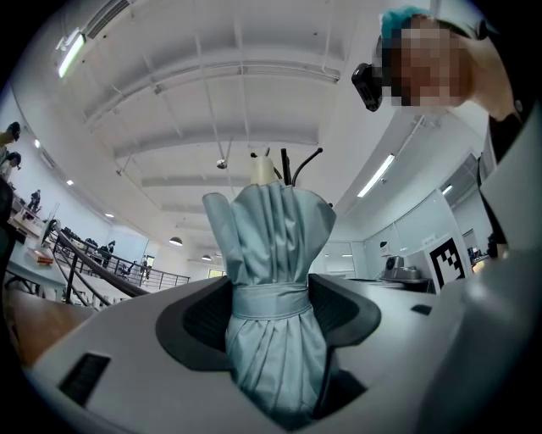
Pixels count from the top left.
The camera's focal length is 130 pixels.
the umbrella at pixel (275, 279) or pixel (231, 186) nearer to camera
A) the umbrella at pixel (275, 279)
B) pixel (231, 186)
A
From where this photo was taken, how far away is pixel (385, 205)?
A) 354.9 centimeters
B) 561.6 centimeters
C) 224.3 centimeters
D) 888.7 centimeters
C
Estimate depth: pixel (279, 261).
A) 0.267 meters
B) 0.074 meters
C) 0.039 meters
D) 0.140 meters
B
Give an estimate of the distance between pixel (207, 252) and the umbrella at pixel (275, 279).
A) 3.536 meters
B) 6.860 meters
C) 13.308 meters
B
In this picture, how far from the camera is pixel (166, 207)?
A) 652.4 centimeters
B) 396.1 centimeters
B
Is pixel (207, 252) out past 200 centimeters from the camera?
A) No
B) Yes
B
